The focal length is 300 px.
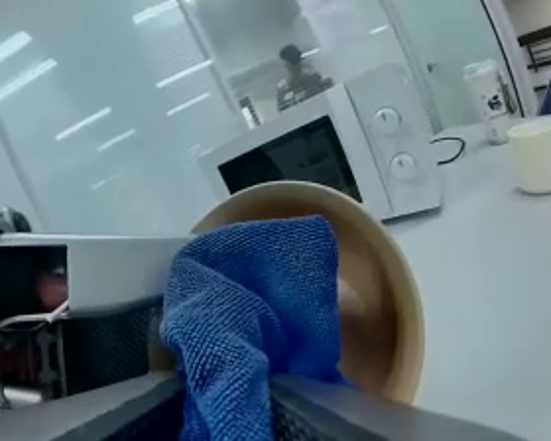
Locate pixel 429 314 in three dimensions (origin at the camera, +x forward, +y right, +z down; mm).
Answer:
(288, 159, 93)

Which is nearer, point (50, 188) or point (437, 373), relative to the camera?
point (437, 373)

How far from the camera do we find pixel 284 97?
1360 millimetres

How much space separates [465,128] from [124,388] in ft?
3.619

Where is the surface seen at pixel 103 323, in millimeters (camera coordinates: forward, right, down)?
(111, -73, 45)

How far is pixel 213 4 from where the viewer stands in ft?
3.947

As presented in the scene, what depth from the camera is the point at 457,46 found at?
1591mm

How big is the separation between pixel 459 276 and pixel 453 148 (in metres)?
0.570

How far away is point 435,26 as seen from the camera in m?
1.535

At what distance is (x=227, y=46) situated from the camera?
125.3 centimetres

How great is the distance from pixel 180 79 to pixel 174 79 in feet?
0.088

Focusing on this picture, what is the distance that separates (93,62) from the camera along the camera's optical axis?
110.0cm

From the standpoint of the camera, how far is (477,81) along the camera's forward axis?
59.3 centimetres

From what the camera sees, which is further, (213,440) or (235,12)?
(235,12)

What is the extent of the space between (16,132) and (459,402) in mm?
1676

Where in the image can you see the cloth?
[244, 365]

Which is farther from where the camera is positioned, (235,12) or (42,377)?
(235,12)

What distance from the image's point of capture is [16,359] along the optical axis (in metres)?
0.091
